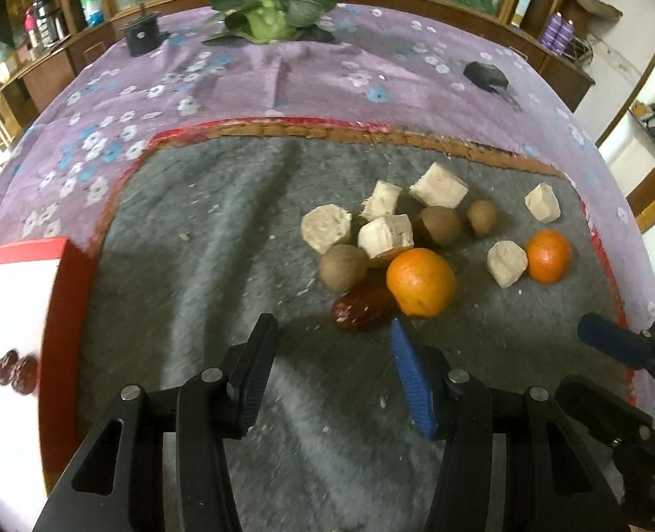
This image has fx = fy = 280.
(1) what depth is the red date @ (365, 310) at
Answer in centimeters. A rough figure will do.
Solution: About 12 centimeters
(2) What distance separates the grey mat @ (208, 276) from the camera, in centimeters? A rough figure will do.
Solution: About 13 centimeters
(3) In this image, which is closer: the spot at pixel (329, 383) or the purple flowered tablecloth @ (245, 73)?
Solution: The spot at pixel (329, 383)
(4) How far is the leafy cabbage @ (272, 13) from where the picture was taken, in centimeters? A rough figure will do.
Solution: About 22 centimeters
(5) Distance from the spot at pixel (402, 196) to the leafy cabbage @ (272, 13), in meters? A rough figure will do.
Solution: About 0.27 meters
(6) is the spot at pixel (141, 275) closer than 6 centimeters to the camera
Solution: No
